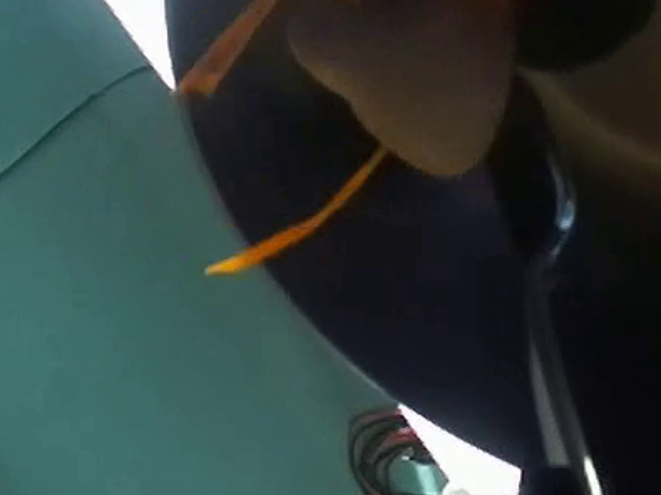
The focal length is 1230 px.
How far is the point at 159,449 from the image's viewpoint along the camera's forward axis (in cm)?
156.4

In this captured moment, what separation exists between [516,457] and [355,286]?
0.161ft

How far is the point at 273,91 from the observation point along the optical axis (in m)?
0.24

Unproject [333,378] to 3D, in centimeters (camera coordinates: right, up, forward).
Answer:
(0.5, -19.2, 177.3)

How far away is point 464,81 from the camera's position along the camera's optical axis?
0.23 m

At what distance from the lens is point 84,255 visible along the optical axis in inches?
57.37

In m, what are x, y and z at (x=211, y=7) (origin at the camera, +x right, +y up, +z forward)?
(-0.020, 0.041, 0.220)

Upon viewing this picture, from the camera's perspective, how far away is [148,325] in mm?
1519

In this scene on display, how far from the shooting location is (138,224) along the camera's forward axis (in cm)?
150.2

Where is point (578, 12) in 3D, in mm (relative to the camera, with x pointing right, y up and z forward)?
(50, 47, 253)

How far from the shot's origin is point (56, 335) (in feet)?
4.78

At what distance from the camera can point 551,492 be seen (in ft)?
0.51

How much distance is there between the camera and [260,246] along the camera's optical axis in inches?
9.66
